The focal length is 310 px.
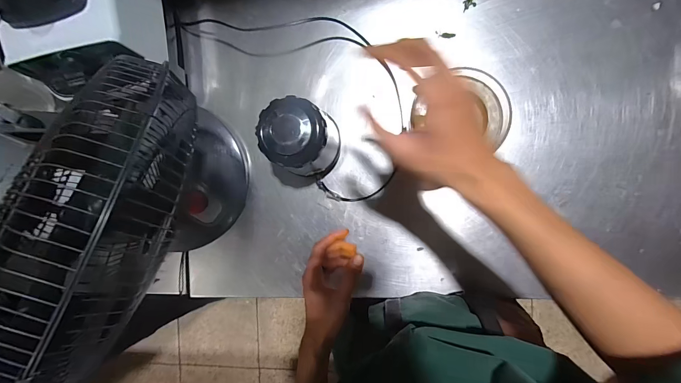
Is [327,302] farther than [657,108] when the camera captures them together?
No

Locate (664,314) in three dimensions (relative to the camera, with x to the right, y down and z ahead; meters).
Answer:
(0.246, 0.093, 0.233)

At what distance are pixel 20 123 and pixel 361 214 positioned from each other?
46.0cm

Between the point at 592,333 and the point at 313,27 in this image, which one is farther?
the point at 313,27

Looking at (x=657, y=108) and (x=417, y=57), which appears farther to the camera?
(x=657, y=108)

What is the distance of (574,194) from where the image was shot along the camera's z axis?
0.501 metres

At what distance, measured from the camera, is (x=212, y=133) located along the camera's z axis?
54.7 centimetres

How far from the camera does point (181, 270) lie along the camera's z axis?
1.947ft

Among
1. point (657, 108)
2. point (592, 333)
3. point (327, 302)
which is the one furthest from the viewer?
point (657, 108)

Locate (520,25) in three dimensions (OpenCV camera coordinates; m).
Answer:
(0.295, -0.272, 0.505)

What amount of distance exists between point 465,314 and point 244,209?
1.326 feet

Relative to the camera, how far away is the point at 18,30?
43.8 centimetres

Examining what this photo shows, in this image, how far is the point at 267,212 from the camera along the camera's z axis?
1.870ft

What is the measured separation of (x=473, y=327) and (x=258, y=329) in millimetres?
1307

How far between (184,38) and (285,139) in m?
0.357

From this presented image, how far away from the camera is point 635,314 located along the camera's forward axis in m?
0.231

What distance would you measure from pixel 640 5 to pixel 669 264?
0.412m

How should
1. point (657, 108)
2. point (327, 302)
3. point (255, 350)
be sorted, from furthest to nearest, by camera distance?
point (255, 350) > point (657, 108) > point (327, 302)

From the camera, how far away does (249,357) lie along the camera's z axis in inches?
58.32

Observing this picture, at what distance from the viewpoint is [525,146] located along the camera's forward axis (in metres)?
0.507

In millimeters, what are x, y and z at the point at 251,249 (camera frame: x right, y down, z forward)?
(-168, 110, 580)

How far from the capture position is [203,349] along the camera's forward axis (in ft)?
4.954

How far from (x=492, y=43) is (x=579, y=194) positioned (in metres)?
0.286
